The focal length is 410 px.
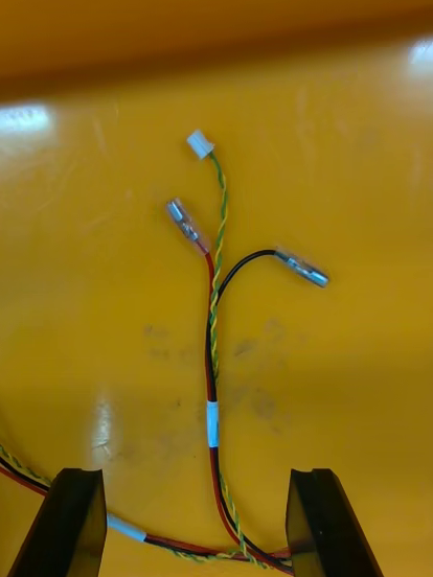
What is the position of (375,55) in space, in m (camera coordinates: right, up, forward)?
(0.051, 0.074, 0.131)

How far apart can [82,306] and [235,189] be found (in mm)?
75

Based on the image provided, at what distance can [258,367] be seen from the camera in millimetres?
171

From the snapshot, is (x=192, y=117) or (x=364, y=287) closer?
(x=192, y=117)

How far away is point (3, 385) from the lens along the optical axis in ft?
0.568

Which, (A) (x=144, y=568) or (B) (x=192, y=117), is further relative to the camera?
(A) (x=144, y=568)

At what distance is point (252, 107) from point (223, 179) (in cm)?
2.5

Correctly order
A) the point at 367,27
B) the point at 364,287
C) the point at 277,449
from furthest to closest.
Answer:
1. the point at 277,449
2. the point at 364,287
3. the point at 367,27

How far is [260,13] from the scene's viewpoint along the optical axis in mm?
115

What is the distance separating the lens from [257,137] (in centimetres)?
14.0

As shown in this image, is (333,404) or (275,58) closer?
(275,58)

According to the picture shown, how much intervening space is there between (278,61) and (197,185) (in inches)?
1.87

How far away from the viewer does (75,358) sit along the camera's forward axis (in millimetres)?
169

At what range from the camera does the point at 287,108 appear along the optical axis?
137 millimetres

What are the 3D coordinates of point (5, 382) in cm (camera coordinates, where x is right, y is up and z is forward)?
(-9.0, -4.0, 17.3)

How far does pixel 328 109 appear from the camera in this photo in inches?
5.39

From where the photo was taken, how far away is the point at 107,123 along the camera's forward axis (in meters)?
0.138

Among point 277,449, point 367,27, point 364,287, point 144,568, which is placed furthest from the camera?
point 144,568

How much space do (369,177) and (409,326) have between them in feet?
0.202

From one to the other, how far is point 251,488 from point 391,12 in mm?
192

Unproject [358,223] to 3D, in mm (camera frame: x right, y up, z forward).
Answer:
(51, 24, 150)

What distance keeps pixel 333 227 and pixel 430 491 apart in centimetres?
13.5

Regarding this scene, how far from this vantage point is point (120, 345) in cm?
16.7
